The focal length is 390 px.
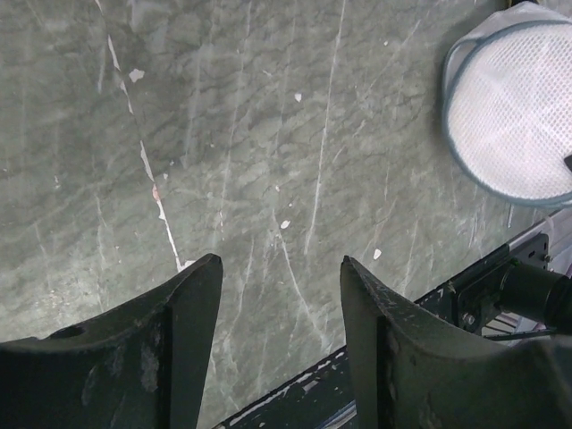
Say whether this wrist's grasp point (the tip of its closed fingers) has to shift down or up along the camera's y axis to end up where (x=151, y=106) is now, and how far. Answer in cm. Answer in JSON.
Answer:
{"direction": "up", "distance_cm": 8.3}

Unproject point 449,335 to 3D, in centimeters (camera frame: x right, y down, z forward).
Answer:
(3.2, 2.4, 7.4)

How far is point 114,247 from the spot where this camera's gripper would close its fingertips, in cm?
13.2

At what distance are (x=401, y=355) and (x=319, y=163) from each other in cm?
24.6

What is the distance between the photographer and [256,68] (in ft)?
0.859

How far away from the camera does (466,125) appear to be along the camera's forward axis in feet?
1.107

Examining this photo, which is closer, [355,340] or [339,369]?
[355,340]

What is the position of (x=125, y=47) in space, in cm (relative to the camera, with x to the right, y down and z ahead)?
(-9.0, -9.4, 21.9)

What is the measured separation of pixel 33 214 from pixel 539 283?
47.9 centimetres

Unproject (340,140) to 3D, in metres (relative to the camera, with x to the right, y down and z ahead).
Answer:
(0.044, -0.059, 0.309)

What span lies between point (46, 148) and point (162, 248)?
0.281ft

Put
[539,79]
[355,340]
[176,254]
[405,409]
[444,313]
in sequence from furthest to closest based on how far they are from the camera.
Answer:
1. [444,313]
2. [539,79]
3. [176,254]
4. [355,340]
5. [405,409]

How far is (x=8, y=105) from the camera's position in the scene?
19.6 cm

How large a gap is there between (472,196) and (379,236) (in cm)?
14.2

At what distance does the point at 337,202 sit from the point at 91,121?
187 mm

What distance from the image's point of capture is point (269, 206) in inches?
11.24

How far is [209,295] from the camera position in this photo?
13.0 centimetres

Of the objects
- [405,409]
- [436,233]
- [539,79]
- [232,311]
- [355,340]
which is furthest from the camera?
[436,233]

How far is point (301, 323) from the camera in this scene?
12.67 inches

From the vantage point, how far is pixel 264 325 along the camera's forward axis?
30.2 centimetres

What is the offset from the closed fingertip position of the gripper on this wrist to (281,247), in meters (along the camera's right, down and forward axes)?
(-0.001, 0.007, 0.148)

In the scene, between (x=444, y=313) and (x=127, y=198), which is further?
(x=444, y=313)

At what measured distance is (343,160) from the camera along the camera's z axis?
314mm

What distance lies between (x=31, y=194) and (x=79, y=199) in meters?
0.023

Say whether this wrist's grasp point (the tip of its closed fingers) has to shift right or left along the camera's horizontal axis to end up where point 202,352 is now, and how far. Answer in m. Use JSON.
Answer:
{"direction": "left", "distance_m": 0.024}

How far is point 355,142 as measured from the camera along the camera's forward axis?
318 millimetres

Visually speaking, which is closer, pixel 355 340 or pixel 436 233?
pixel 355 340
